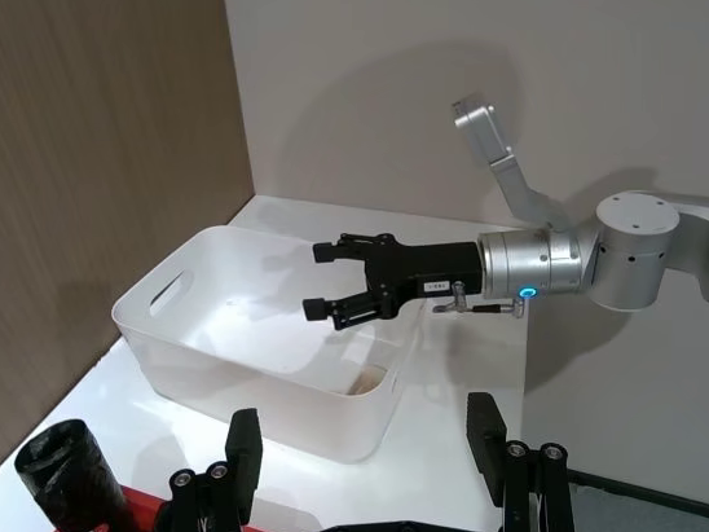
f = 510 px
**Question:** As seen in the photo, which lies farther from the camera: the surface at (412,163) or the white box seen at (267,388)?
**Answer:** surface at (412,163)

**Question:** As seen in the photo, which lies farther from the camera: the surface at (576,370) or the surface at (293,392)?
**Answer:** surface at (576,370)

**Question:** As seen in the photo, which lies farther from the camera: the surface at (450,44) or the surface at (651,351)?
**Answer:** surface at (651,351)

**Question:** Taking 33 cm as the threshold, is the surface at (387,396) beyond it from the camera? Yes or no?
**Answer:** Yes

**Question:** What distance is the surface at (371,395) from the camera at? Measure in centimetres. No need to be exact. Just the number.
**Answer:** 43

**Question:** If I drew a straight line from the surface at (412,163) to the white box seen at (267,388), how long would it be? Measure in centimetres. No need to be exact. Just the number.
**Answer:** 47

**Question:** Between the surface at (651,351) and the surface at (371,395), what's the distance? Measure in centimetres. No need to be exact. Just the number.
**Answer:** 65

